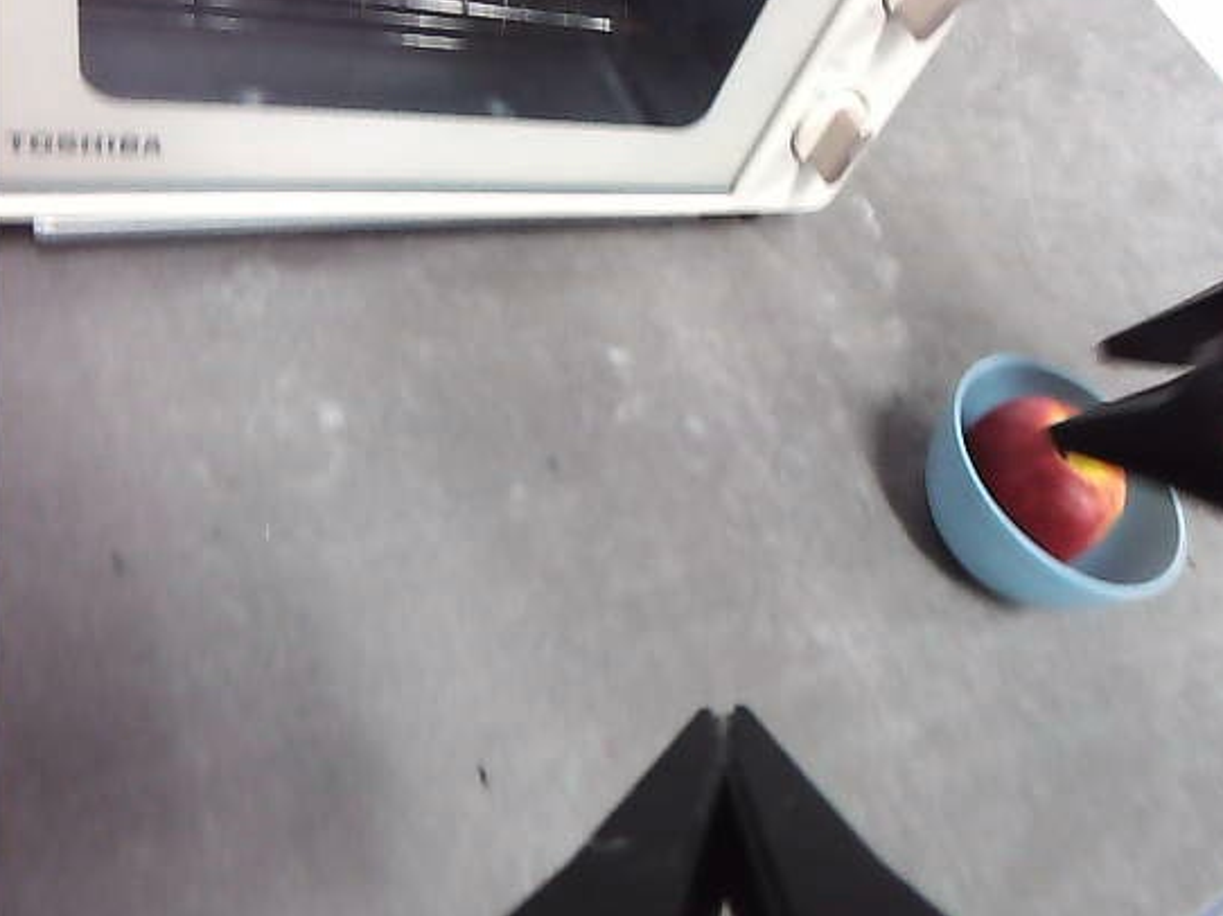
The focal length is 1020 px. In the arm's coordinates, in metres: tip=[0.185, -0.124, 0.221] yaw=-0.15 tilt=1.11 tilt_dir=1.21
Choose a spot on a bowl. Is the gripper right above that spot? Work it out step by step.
Bowl: at (991, 562)
Where the gripper would land: below the image
Gap right in the image ≈ 0.194 m
Gap up in the image ≈ 0.199 m
Image right, in the arm's axes = (cos(yaw), sin(yaw)) = (cos(-0.15), sin(-0.15)) = (0.989, -0.149)
Image up, in the arm's axes = (-sin(yaw), cos(yaw)) = (0.149, 0.989)
Move = gap right * image right + gap up * image up = 0.194 * (0.989, -0.149) + 0.199 * (0.149, 0.989) = (0.222, 0.168) m
New position = tip + move = (0.185, -0.124) + (0.222, 0.168) = (0.407, 0.044) m
Length of the move = sqrt(0.222^2 + 0.168^2) = 0.278 m
Lined up (within 0.02 m)? 0.278 >= 0.02, so no
